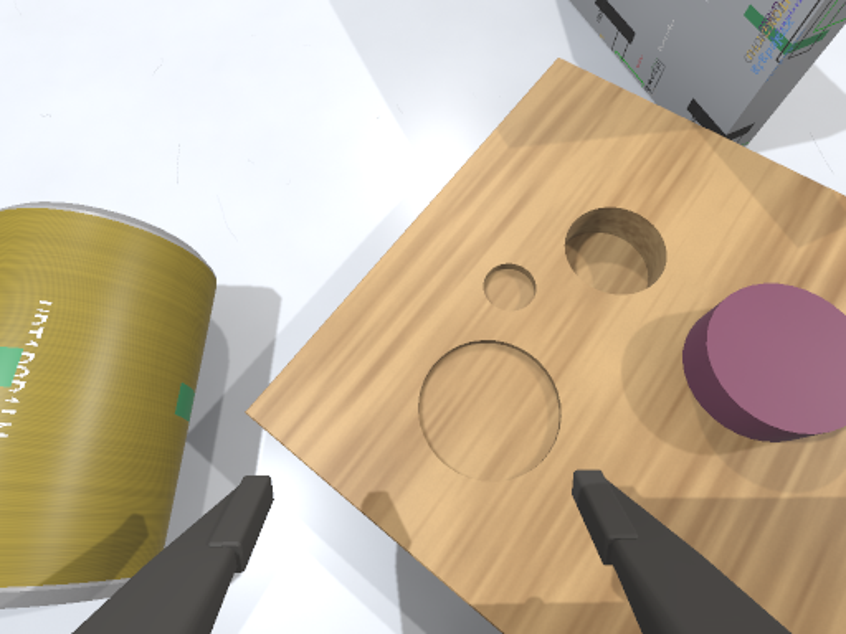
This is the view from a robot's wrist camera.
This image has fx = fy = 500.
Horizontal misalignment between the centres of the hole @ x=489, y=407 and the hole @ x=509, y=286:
5 cm
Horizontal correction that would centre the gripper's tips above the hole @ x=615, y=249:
11 cm
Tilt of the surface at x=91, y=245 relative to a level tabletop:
31°
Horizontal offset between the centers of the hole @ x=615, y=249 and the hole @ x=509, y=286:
4 cm
